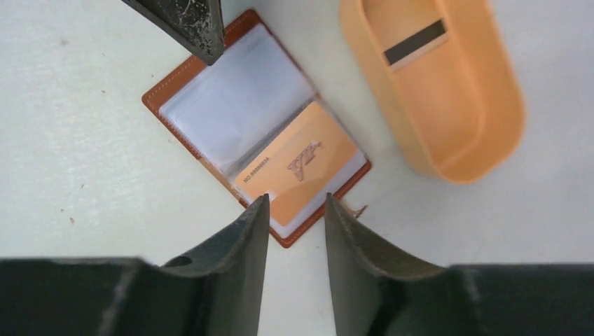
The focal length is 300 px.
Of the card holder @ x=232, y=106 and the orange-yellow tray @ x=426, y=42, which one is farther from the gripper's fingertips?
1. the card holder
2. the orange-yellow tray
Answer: 2
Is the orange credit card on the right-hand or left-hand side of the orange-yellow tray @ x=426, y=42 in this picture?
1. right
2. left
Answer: 2
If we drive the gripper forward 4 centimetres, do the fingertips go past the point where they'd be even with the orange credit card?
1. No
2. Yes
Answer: 1
